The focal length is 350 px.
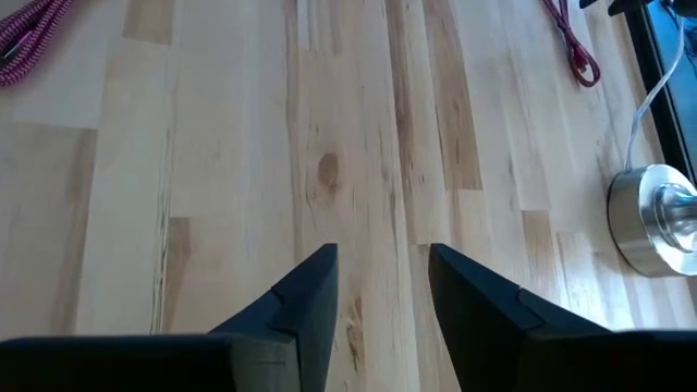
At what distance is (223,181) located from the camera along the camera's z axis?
0.249 metres

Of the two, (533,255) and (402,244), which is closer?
(402,244)

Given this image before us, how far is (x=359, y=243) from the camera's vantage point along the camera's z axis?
27.7 cm

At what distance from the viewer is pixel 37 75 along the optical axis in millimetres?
220

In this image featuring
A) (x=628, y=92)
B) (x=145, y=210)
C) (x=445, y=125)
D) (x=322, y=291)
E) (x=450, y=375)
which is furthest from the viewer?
(x=628, y=92)

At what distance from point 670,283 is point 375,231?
38.0 cm

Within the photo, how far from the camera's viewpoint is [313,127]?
0.934 feet

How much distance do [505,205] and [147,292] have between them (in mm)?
306

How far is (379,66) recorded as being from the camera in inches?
12.78

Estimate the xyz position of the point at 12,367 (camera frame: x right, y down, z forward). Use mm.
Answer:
(-35, 17, 35)

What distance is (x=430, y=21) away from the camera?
0.364 metres

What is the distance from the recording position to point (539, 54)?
42.1cm

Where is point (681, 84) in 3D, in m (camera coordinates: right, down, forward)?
(0.449, -0.154, 0.485)

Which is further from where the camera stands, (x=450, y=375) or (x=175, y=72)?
(x=450, y=375)

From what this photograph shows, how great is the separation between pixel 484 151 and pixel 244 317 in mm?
328

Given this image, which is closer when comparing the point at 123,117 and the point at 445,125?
the point at 123,117

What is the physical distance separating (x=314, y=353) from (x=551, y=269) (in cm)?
34.4

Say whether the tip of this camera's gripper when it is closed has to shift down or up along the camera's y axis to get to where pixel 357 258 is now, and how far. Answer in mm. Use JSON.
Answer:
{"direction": "down", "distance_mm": 30}

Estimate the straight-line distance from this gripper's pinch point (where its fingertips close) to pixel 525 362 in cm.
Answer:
5.5

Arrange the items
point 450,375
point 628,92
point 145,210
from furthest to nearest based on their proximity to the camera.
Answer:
point 628,92 → point 450,375 → point 145,210

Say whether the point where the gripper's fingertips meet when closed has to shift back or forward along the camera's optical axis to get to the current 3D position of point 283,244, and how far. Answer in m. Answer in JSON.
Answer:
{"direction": "forward", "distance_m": 0.145}

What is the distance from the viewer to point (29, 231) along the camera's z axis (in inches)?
7.90

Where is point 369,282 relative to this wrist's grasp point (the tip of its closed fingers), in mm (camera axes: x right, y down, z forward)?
(0, 48, 163)

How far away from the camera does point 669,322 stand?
1.292 ft

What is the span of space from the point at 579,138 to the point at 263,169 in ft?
1.200

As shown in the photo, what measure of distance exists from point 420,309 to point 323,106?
183 mm

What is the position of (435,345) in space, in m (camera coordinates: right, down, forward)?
(0.063, 0.119, 0.282)
